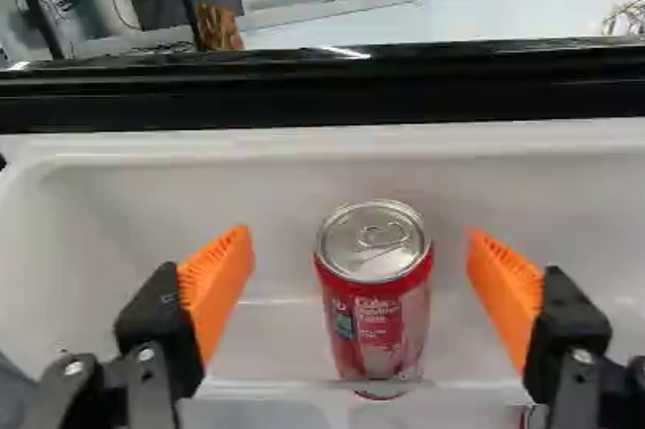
The upright red can measures 2 in across.
The actual distance between the white door shelf and the upright red can is close to 5 in.
The longest side of the upright red can is approximately 4 in.
Between the upright red can and the white door shelf, the greater distance from the camera belongs to the white door shelf.
